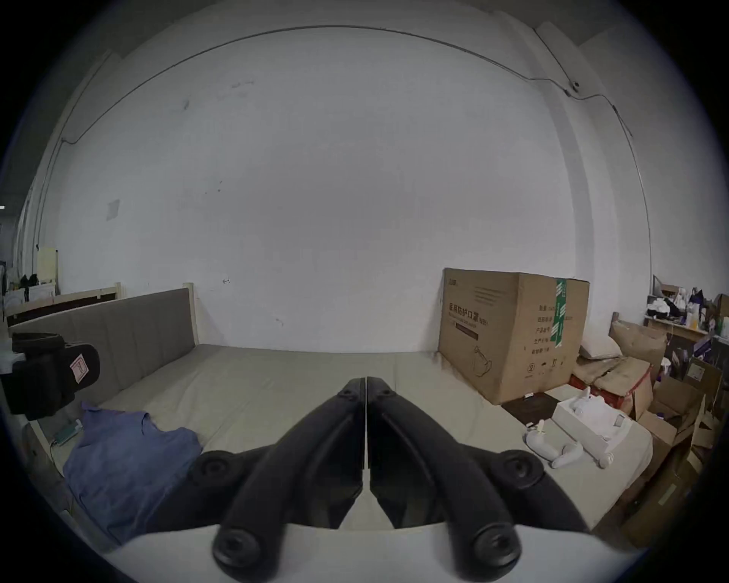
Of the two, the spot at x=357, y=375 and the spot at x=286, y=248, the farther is the spot at x=286, y=248.
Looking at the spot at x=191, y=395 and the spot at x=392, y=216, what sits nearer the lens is the spot at x=191, y=395.
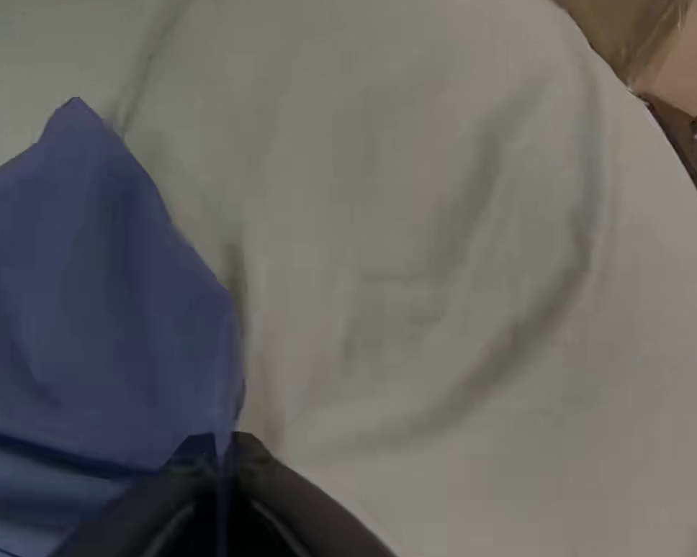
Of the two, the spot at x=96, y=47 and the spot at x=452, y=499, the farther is the spot at x=96, y=47.
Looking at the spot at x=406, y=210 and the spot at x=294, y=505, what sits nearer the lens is the spot at x=294, y=505.
